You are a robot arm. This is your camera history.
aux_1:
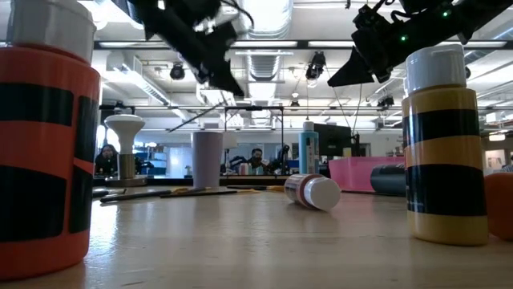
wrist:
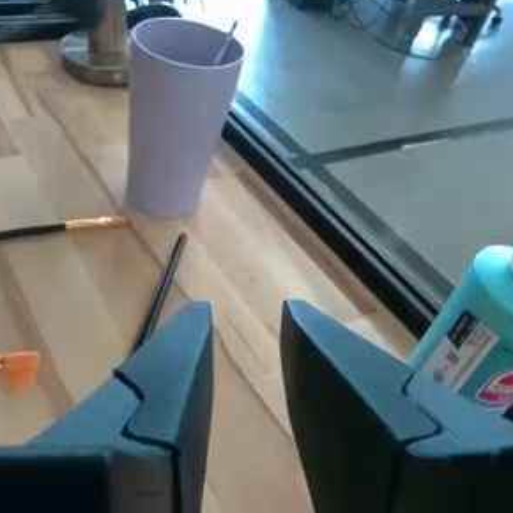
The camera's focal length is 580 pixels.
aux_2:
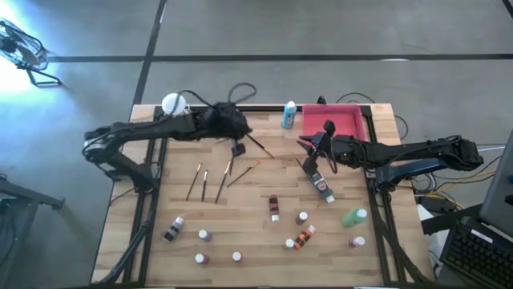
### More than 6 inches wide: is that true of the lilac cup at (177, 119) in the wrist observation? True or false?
false

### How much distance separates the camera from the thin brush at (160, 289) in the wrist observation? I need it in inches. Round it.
15

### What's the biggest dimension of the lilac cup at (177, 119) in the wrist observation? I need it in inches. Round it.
6

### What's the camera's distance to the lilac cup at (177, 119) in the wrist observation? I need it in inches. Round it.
15

